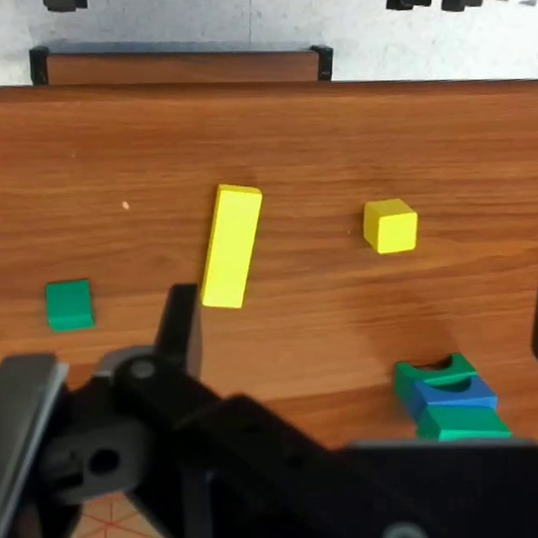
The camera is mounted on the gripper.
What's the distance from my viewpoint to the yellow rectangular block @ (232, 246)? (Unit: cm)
The depth is 43.9 cm.
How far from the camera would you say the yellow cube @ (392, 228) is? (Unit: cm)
Approximately 42.7 cm.
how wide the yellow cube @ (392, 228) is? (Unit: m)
My estimate is 0.038 m.
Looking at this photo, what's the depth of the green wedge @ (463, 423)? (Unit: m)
The camera is 0.455 m from the green wedge @ (463, 423).
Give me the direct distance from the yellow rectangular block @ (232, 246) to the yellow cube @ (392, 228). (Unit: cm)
The distance is about 11.3 cm.
